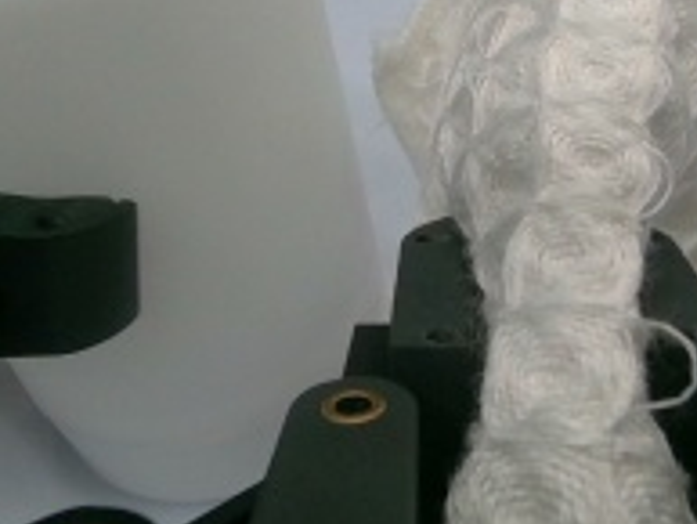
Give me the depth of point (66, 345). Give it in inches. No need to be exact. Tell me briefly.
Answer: 5in or so.
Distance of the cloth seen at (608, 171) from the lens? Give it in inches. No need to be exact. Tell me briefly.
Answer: Somewhere near 3in.
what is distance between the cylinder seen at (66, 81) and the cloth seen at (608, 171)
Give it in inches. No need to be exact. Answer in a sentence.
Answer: The distance is about 3in.
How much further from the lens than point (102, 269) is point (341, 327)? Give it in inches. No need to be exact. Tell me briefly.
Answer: About 2in further away.
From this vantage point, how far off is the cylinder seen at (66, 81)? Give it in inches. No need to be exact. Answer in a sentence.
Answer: The camera is 5in from the cylinder seen at (66, 81).
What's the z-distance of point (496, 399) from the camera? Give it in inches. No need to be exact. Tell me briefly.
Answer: 3in, roughly.
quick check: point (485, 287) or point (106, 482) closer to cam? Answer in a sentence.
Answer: That's point (485, 287).
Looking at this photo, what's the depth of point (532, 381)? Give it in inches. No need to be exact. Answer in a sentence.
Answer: It's 3in away.
